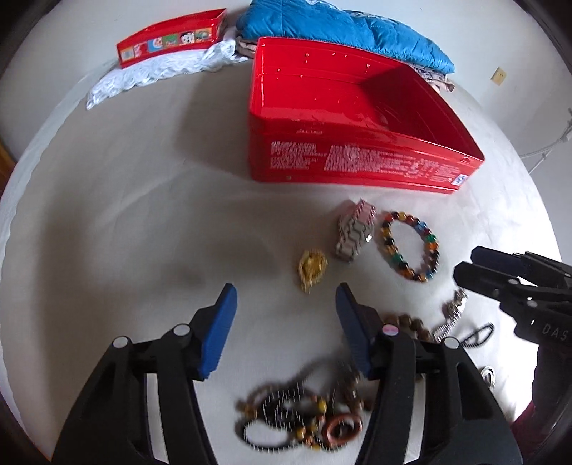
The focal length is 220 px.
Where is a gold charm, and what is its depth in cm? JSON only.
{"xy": [312, 265], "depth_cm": 15.6}
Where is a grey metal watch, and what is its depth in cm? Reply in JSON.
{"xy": [356, 225], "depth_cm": 16.5}
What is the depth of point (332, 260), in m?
0.162
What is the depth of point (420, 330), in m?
0.134
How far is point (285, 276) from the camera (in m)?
0.154
